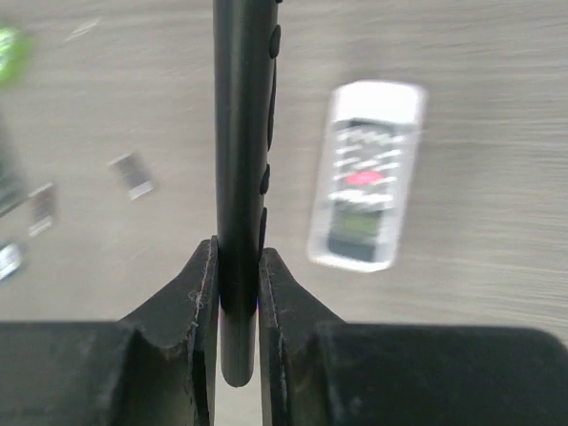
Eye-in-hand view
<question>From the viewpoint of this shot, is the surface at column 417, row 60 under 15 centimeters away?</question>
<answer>nope</answer>
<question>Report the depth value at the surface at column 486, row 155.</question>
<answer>around 29.8 centimeters</answer>
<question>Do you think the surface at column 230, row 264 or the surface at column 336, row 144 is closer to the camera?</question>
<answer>the surface at column 230, row 264</answer>
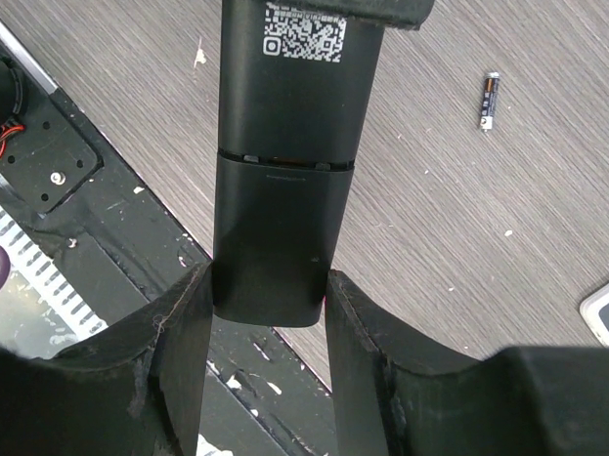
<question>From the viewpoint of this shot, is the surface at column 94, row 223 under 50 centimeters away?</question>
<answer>yep</answer>
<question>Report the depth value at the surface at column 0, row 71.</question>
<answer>around 28.9 centimeters</answer>
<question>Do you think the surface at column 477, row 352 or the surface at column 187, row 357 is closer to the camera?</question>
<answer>the surface at column 187, row 357</answer>
